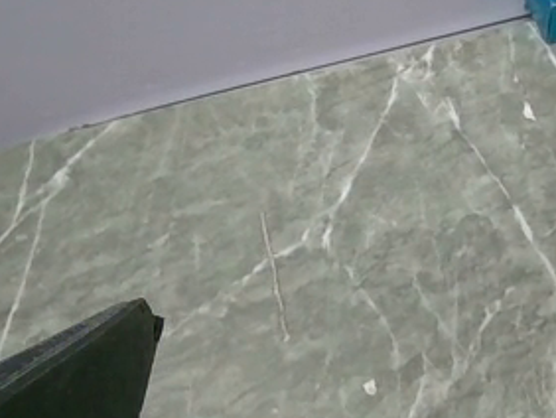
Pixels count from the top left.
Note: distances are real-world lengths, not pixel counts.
point (332, 123) distance from point (58, 221):
0.22 m
z offset point (332, 123) from point (547, 282):
0.10 m
point (58, 221) depth estimate:
0.61 m
point (442, 172) depth value:
0.58 m
point (56, 225) depth (from camera):
0.61 m
